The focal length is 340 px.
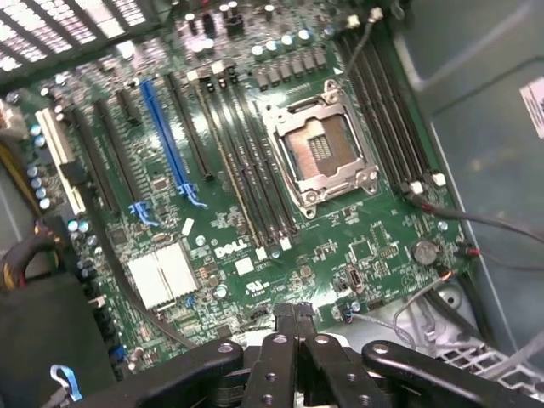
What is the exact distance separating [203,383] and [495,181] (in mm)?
238

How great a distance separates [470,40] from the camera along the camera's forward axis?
0.213 meters

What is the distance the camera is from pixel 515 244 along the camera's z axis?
0.785 feet

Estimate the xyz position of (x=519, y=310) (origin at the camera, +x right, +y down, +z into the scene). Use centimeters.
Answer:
(19.7, 8.1, 26.2)

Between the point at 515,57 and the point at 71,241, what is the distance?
13.08 inches

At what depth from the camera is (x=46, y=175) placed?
0.274 metres

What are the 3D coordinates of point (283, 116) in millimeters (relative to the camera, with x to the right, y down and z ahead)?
(10, -76, 275)

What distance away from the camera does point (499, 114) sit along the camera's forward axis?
0.687ft

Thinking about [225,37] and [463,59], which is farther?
[225,37]

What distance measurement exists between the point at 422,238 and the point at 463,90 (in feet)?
0.399

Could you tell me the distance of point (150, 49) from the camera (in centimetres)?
27.8

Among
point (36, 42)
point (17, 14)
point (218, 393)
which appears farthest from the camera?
point (36, 42)

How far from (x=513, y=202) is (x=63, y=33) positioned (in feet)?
1.124

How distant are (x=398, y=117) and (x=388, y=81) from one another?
3.3cm

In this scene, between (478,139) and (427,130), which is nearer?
(478,139)

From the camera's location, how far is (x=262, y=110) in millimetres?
280

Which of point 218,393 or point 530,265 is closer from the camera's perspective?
point 218,393

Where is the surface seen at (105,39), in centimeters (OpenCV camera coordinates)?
(-13.4, -13.7, 26.8)

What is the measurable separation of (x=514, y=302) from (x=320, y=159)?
0.192 meters

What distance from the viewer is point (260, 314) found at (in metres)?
0.274

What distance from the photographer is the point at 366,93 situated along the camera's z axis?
0.284 meters

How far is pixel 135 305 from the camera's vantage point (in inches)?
10.62

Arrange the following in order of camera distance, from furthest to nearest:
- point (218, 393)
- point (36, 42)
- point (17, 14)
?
point (36, 42), point (17, 14), point (218, 393)
